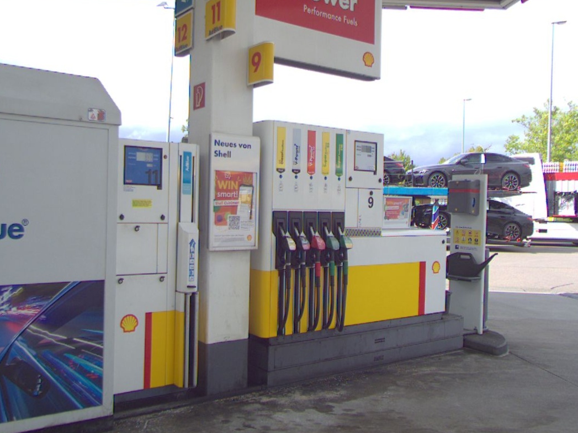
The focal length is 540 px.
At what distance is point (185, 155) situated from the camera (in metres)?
4.02

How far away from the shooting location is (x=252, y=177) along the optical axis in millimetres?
4370

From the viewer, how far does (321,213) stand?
483 centimetres

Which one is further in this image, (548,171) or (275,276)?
(548,171)

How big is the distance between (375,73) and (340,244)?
1.70m

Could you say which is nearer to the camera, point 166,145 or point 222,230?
point 166,145

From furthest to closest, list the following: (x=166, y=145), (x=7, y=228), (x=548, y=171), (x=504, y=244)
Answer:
1. (x=548, y=171)
2. (x=504, y=244)
3. (x=166, y=145)
4. (x=7, y=228)

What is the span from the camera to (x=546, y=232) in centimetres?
2486

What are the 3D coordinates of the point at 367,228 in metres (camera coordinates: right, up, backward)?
(0.73, -0.11, -5.25)

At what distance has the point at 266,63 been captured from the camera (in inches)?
167

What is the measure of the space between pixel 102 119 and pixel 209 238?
120 centimetres

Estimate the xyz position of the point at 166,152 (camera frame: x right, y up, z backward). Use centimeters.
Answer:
(-91, 45, -392)

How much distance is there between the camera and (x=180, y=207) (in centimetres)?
400

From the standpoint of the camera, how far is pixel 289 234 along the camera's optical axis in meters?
4.55

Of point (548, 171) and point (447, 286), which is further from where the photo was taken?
point (548, 171)

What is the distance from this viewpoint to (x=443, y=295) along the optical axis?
21.6 ft

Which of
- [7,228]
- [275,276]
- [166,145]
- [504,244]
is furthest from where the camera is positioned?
[504,244]

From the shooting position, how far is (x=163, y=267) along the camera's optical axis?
393 cm

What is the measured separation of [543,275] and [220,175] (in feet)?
37.0

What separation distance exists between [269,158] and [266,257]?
0.78 m

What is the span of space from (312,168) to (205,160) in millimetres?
1064

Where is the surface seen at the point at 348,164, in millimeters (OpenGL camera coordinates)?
(522, 457, -4986)

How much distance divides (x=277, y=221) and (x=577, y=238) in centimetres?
2599
